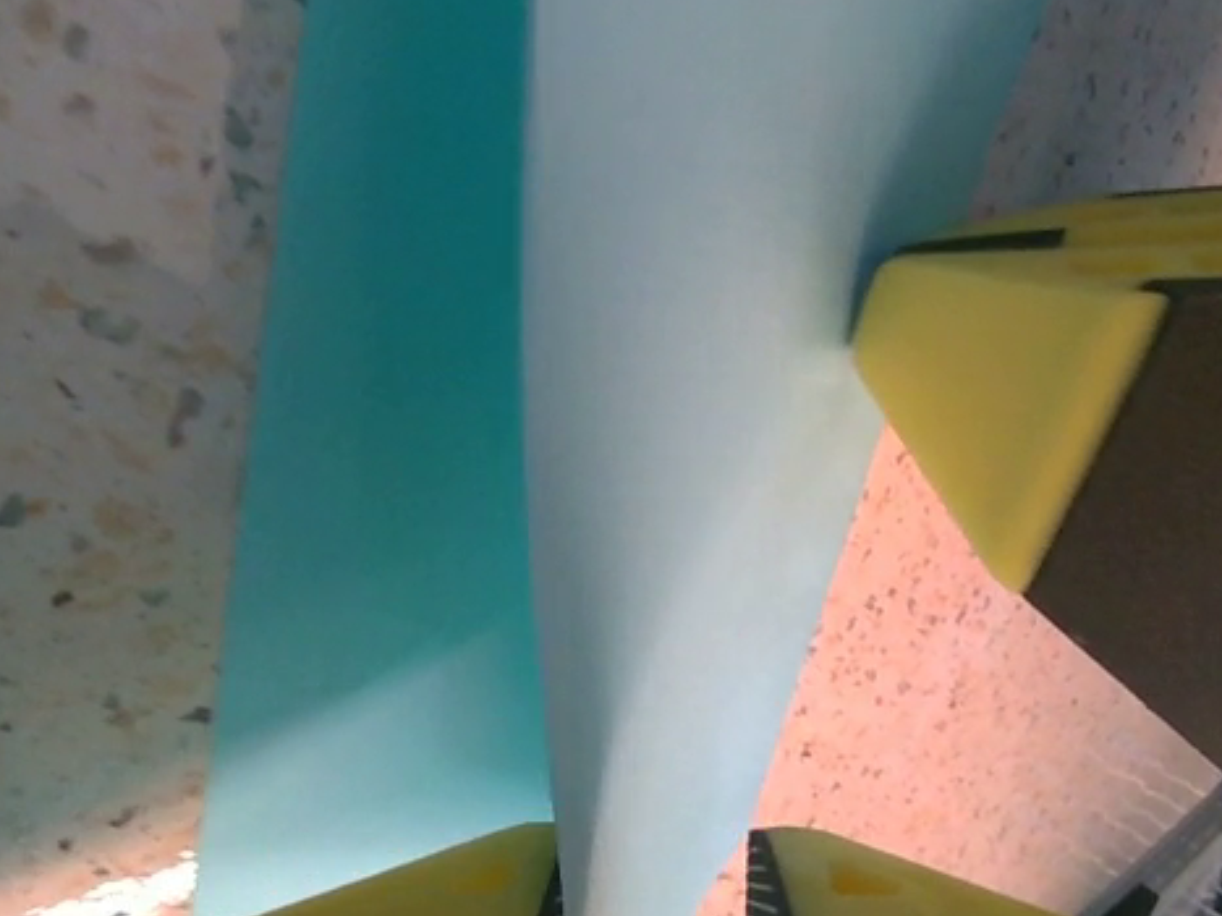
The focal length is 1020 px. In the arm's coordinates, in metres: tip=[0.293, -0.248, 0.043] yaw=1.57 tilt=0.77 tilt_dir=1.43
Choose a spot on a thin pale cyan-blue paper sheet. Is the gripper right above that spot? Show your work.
Thin pale cyan-blue paper sheet: at (754, 66)
Where the gripper would land: (461, 686)
Offset right in the image: about 0.042 m
Offset up in the image: about 0.060 m
Image right, in the arm's axes = (cos(yaw), sin(yaw)) = (cos(1.57), sin(1.57)) = (0.001, 1.000)
Image up, in the arm's axes = (-sin(yaw), cos(yaw)) = (-1.000, 0.001)
Move = offset right * image right + offset up * image up = 0.042 * (0.001, 1.000) + 0.060 * (-1.000, 0.001) = (-0.060, 0.042) m
New position = tip + move = (0.293, -0.248) + (-0.060, 0.042) = (0.233, -0.206) m
Length of the move = sqrt((-0.060)^2 + 0.042^2) = 0.073 m
Lined up (within 0.02 m)? 0.073 >= 0.02, so no
